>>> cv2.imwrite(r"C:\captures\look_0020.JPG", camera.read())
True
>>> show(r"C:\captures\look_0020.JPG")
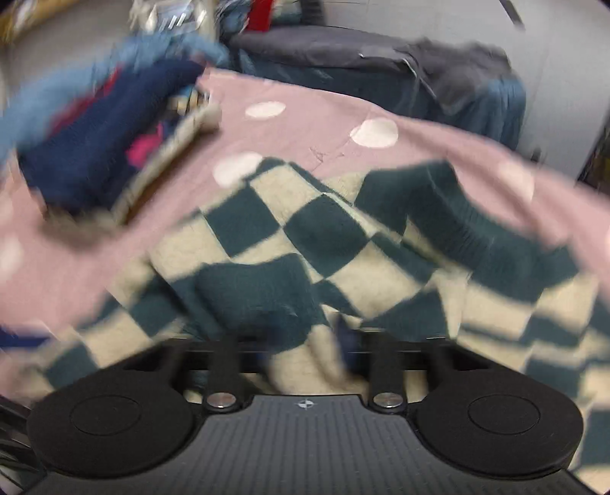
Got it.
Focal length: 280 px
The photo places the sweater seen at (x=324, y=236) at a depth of 207 mm.
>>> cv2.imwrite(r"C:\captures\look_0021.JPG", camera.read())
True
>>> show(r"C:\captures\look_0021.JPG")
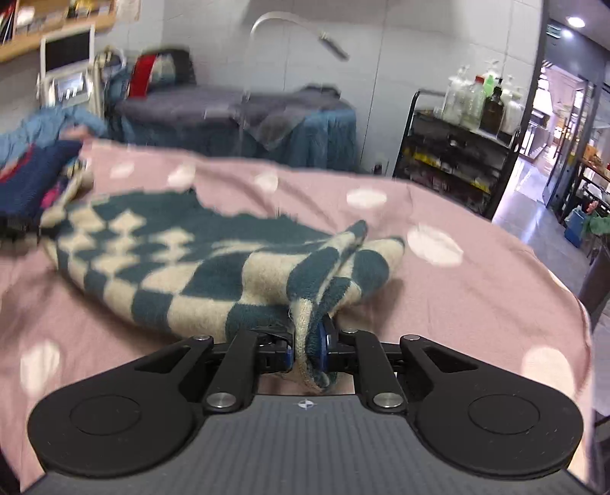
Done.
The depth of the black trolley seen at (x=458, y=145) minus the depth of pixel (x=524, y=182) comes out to -2452 mm.
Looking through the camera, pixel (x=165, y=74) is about 1818 mm away.
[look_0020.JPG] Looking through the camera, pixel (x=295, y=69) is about 1022 mm away.
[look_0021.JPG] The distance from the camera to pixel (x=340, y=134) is 1137 mm.
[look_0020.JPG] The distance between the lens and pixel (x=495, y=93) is 596 mm.
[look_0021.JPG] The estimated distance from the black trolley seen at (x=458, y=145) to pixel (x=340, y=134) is 541 mm.
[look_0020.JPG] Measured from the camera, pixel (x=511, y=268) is 177 mm away.
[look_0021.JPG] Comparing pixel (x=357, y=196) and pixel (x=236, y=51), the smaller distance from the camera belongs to pixel (x=357, y=196).
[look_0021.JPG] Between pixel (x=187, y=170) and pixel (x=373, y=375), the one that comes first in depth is pixel (x=373, y=375).
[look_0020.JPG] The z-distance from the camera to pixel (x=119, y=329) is 178 mm.
